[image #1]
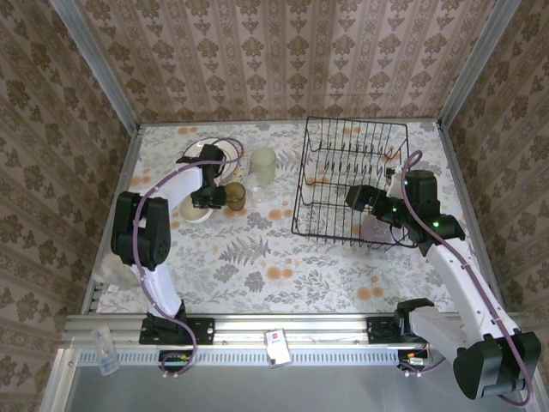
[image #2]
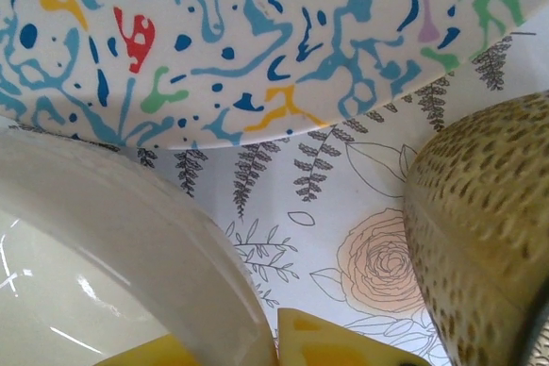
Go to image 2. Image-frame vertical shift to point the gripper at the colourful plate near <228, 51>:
up
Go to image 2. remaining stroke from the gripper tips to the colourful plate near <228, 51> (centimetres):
3.1
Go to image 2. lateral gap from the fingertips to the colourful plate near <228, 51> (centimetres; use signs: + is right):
-0.7
